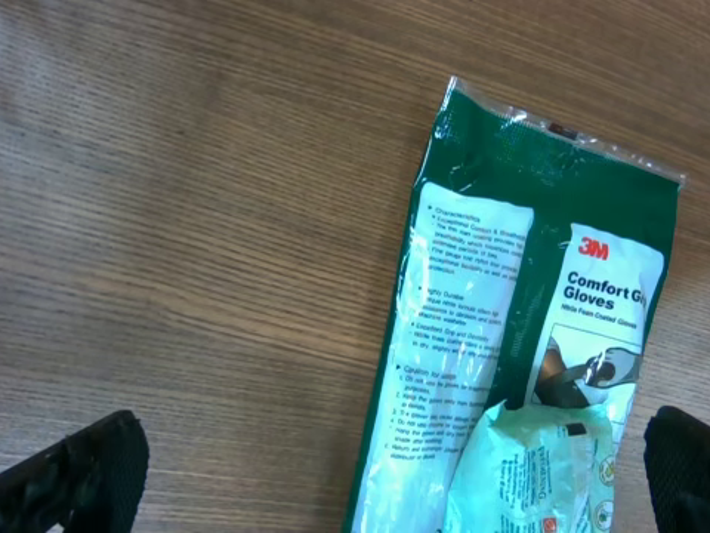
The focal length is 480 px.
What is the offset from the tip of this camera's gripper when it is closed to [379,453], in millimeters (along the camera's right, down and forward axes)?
(2, 41, 97)

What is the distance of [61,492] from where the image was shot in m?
0.071

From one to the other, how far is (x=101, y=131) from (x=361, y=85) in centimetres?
10.3

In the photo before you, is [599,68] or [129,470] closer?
[129,470]

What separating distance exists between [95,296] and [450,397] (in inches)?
5.68

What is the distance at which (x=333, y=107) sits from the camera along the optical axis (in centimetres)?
20.4

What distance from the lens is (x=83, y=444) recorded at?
80mm

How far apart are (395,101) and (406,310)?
91mm

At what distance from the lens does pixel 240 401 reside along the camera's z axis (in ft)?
0.652

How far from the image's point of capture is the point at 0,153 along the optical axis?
18.4 cm

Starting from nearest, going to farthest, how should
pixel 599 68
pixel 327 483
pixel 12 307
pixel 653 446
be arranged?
pixel 653 446, pixel 12 307, pixel 327 483, pixel 599 68

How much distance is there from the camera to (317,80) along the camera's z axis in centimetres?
20.3

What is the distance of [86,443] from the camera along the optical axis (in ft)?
0.263

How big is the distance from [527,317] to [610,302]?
4.2cm

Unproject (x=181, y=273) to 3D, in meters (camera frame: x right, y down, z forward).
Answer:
(-0.067, 0.003, 0.195)

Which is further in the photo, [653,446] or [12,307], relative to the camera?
[12,307]

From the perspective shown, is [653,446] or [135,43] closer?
[653,446]

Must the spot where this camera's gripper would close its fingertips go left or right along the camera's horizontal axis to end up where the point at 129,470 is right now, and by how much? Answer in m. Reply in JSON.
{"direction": "left", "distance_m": 0.047}

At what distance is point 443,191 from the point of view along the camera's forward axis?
0.649ft

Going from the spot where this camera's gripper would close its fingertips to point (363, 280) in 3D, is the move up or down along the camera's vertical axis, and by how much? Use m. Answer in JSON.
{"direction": "up", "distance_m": 0.028}

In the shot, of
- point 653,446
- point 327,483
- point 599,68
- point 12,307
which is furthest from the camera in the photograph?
point 599,68

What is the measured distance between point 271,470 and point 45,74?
0.571 ft

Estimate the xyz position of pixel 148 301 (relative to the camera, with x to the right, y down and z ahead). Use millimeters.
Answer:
(-79, 13, 193)

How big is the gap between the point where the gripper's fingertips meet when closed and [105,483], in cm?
5.0

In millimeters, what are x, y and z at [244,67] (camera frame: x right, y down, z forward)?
(-44, -80, 198)

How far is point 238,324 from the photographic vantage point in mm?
198

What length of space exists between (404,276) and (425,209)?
29mm
